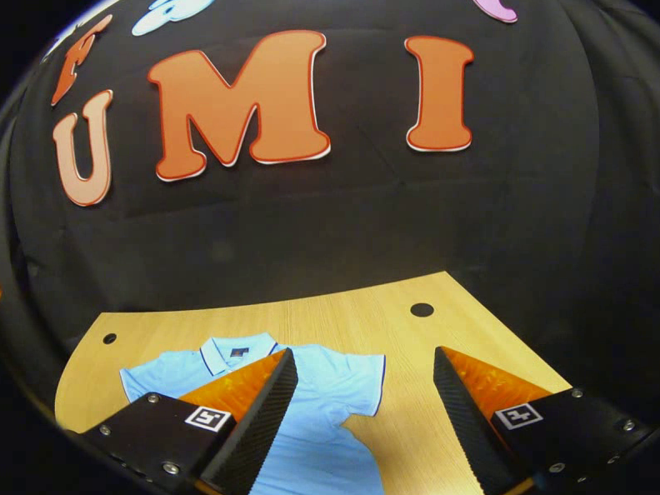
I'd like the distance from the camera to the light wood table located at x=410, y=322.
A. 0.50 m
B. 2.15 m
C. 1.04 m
A
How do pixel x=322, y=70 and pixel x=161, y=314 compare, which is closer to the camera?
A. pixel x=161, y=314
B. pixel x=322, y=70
B
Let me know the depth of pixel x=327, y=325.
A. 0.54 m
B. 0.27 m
A
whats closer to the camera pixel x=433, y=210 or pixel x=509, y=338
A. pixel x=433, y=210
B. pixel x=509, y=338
B
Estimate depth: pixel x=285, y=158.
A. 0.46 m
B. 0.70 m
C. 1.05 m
A
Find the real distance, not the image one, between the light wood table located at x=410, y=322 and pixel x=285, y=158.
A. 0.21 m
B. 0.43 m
B
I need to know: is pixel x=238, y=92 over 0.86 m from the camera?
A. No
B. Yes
A
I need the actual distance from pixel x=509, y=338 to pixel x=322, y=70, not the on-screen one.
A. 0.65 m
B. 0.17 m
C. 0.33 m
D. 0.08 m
A
